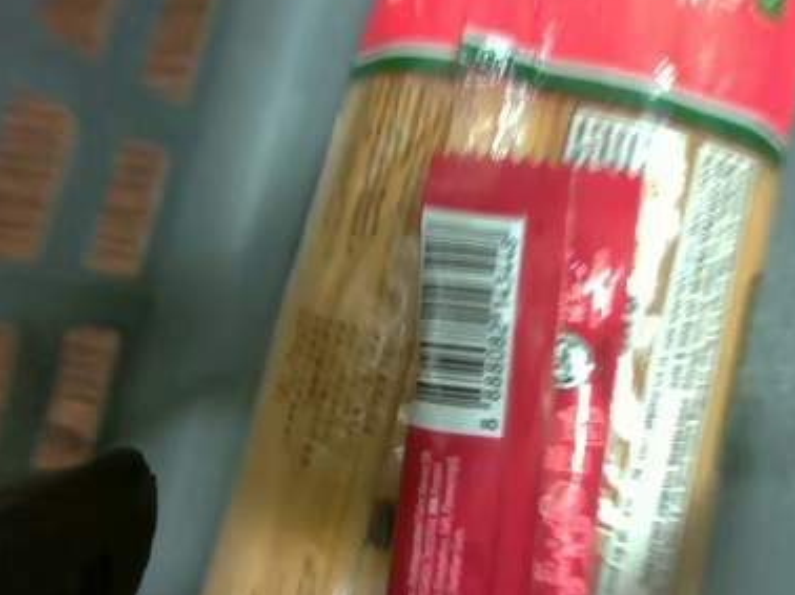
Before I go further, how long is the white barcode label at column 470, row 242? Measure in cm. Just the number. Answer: 3.3
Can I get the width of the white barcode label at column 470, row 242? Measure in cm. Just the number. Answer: 1.4
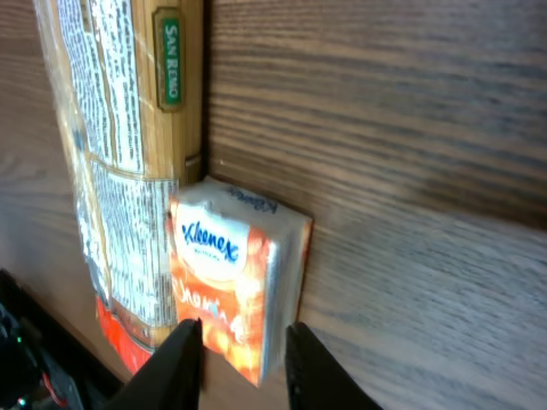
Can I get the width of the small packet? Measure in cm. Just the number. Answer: 5.2
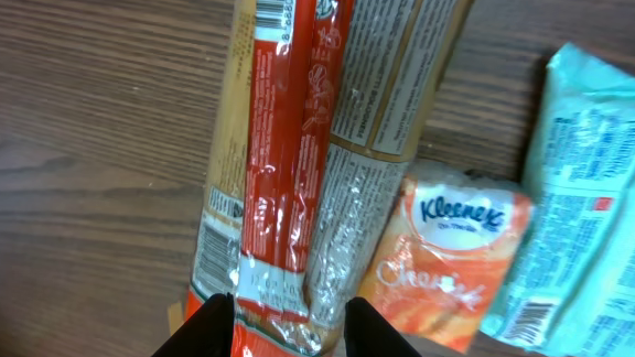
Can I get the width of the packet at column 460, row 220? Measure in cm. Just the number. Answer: 4.7
